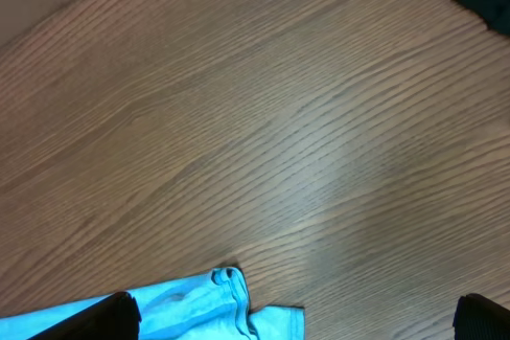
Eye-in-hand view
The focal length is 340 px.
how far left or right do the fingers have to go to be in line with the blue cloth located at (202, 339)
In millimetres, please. 115 millimetres to the left
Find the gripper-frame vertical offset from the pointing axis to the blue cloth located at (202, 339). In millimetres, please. 266 millimetres down
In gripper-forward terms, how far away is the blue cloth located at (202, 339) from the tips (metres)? 0.223 metres
